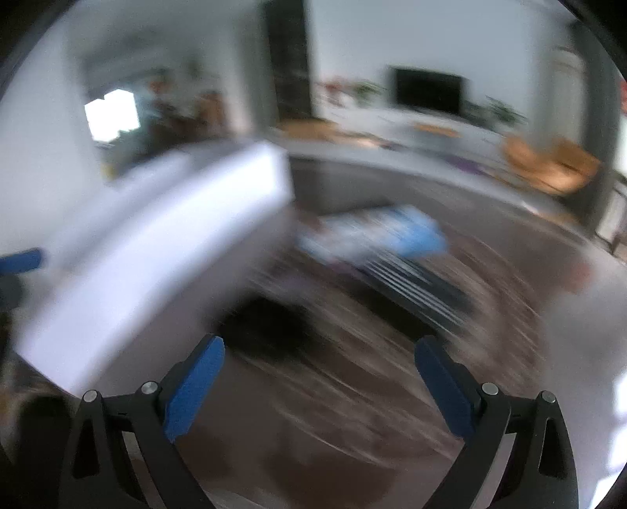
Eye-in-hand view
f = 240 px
Prompt: How far away does pixel (203, 100) sit from the point where this was shot?
A: 183 cm B: 115 cm C: 72 cm D: 291 cm
Response: D

Prompt: Where along the depth axis is pixel (382, 75), counting from the camera?
A: 207 cm B: 101 cm
Response: A

Prompt: How much deeper does pixel (245, 131) sit in the image than pixel (402, 96)?
A: 132 cm B: 285 cm
Response: A

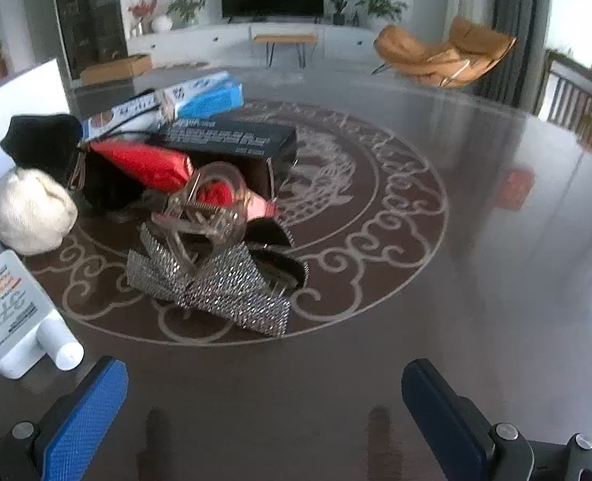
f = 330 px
Prompt: How far away does pixel (489, 453) sit from the point where this was shot?
A: 5 cm B: 3 cm C: 1 cm
Response: A

Prompt: Where along the depth axis is pixel (486, 370), counting from the camera?
A: 22 cm B: 12 cm
Response: B

Prompt: How much deeper does pixel (215, 34) sit in the image than pixel (377, 287)?
A: 218 cm B: 450 cm
Response: A

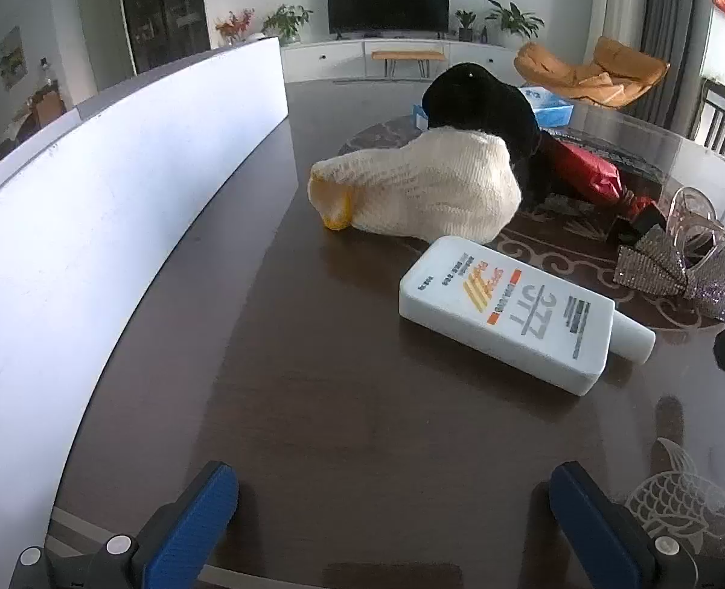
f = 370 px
Prompt: How far away does pixel (672, 497) sit from the point where this was shot?
A: 13 cm B: 33 cm C: 21 cm D: 8 cm
Response: D

Prompt: Where along the depth axis is pixel (303, 47), counting from the camera?
A: 465 cm B: 121 cm C: 912 cm D: 237 cm
Response: D

